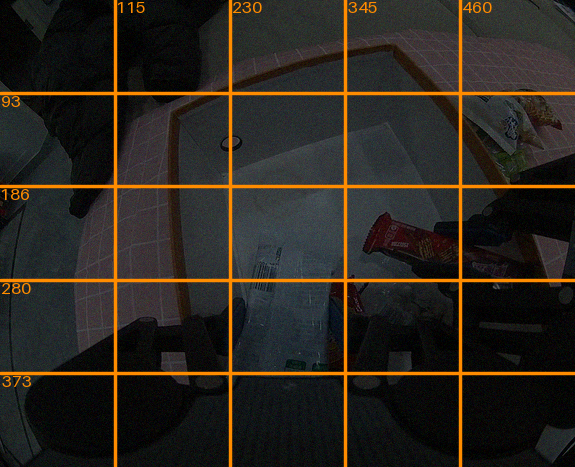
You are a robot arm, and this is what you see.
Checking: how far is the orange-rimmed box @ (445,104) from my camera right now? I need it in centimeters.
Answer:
15.4 cm
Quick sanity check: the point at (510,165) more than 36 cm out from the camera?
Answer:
no
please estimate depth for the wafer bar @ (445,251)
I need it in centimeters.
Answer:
14.6 cm
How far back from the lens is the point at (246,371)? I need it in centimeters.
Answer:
13.0 cm
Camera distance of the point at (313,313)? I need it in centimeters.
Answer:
14.2 cm
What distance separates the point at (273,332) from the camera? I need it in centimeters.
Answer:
13.8 cm
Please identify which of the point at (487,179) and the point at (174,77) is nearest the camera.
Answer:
the point at (487,179)
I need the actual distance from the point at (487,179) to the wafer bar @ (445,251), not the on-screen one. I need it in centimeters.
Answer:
6.0 cm
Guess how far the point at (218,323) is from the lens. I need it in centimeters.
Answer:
10.5 cm
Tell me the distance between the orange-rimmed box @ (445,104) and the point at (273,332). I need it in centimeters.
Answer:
19.5 cm
